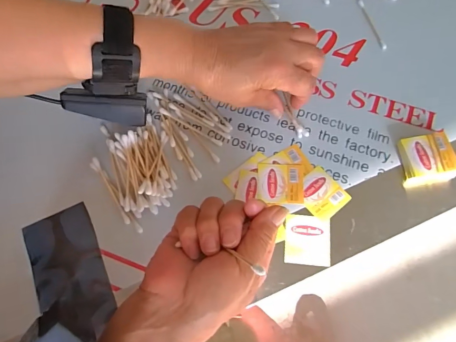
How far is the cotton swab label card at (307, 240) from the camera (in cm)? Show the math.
Opposite edges: (307, 215), (307, 265)
Real span ≈ 4.5 cm
Span in pixels = 265 − 215 = 50 px
Focal length ≈ 340 px
Distance from the camera = focal length × real span / span in pixels = 340 × 4.5 / 50 = 30.6 cm
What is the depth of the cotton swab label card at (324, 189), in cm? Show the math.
Opposite edges: (305, 176), (338, 210)
Real span ≈ 4.5 cm
Span in pixels = √((338 − 305)² + (210 − 176)²) = 47 px
Distance from the camera = focal length × real span / span in pixels = 340 × 4.5 / 47 = 32.6 cm
